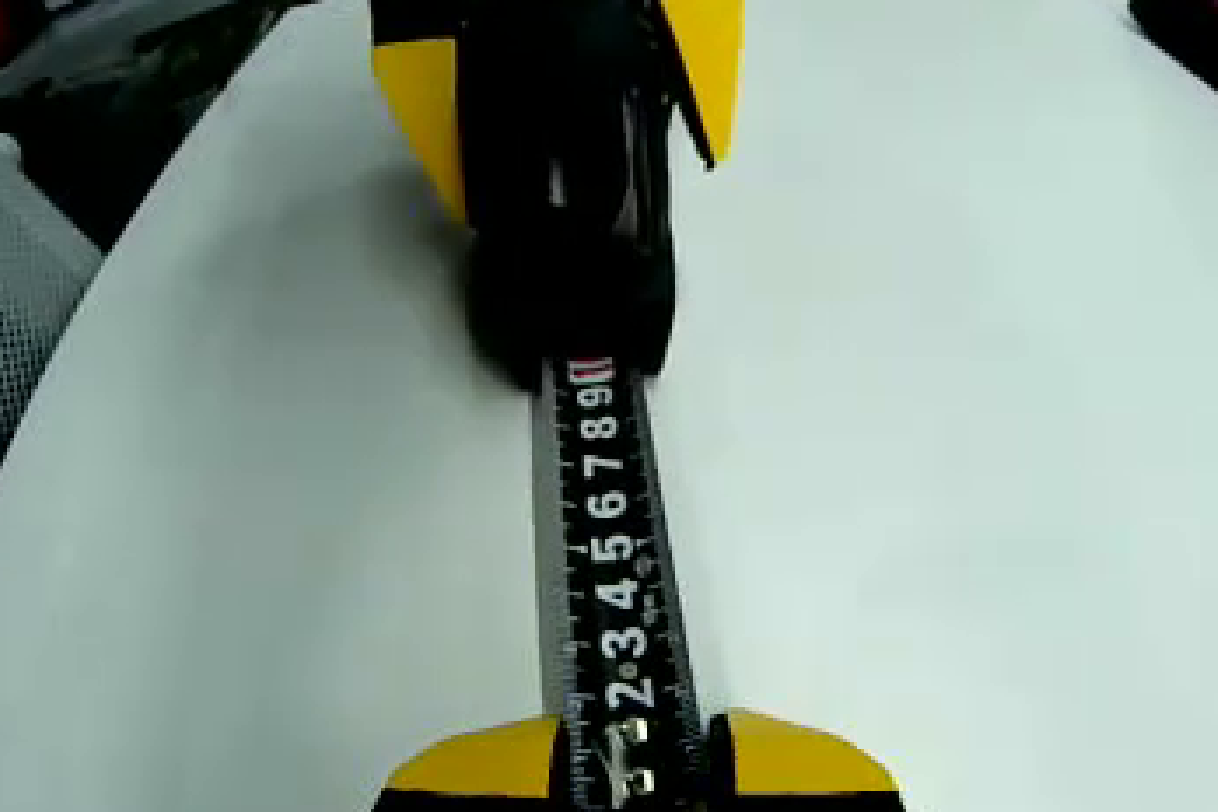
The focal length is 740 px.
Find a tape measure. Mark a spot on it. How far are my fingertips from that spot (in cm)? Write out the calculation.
Where the fingertips would meet: pixel (662, 695), depth ≈ 12.5 cm
Tape measure: pixel (614, 631), depth ≈ 12.9 cm
Forward = object depth − fingertip depth = 12.9 − 12.5 = 0.4 cm
Right of the fingertips ≈ -0.9 cm
Down from the fingertips ≈ -1.2 cm
Straight-line distance = √(forward² + right² + down²) = √(0.4² + (-0.9)² + (-1.2)²) = 1.6 cm
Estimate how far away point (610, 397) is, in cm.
17.0
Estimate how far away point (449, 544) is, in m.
0.156
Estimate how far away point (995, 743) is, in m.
0.117
